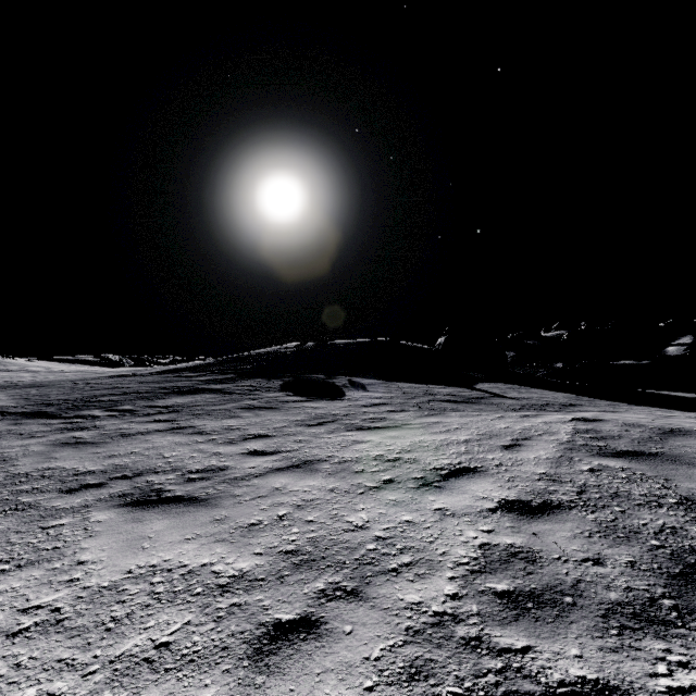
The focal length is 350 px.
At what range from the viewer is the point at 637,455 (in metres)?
4.44

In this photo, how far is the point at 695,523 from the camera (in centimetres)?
285

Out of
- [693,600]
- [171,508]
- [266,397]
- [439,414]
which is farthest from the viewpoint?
[266,397]

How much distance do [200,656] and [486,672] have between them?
141 centimetres

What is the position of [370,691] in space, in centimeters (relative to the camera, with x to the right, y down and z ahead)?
(10, 152, 154)

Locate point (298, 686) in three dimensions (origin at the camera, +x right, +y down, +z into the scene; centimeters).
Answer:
(-23, 155, 159)

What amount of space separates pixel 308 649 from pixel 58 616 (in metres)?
1.67

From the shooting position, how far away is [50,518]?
3.75 metres

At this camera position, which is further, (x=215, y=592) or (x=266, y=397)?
(x=266, y=397)

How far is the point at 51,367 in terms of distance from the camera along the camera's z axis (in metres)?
34.8

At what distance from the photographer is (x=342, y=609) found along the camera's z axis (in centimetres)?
207

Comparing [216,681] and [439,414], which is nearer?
[216,681]

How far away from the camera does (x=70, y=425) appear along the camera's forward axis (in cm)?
833

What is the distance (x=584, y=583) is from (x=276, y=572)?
2.03 metres

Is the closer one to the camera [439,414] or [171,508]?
[171,508]

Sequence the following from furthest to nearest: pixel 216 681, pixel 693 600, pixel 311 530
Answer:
pixel 311 530 → pixel 693 600 → pixel 216 681

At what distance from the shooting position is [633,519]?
9.62 ft

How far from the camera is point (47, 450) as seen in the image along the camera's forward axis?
629 centimetres

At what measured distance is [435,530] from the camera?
9.46 ft

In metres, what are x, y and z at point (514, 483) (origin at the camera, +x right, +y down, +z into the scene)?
(1.77, 1.44, 3.70)

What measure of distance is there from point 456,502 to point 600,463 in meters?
2.15

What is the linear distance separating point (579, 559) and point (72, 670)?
3.09 m

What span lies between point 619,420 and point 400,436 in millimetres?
3988
